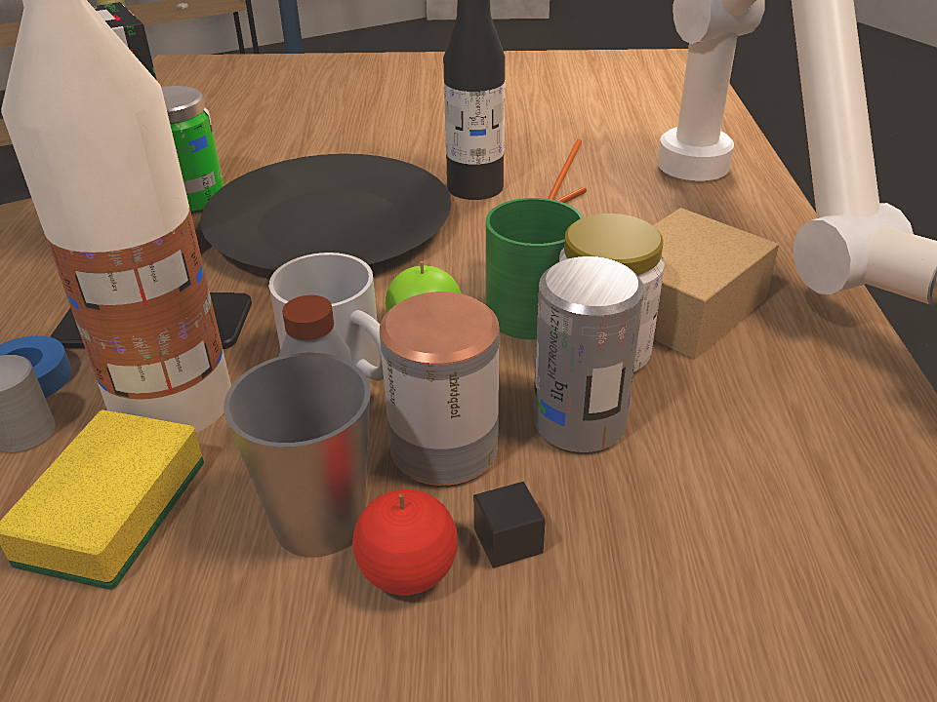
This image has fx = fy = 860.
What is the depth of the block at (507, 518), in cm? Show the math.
Physical size ≈ 4.4 cm
Endpoints: (498, 488), (520, 559)
Size in the image = √((520 − 498)² + (559 − 488)²) = 74 px
Distance from the camera = focal length × physical size ÷ size in the image = 860 × 4.4 ÷ 74 = 51.1 cm
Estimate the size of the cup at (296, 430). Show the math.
Physical size ≈ 12.1 cm
Endpoints: (296, 353), (296, 554)
Size in the image = 554 − 353 = 201 px
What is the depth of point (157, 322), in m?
0.550
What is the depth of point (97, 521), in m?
0.502
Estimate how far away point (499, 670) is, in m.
0.460
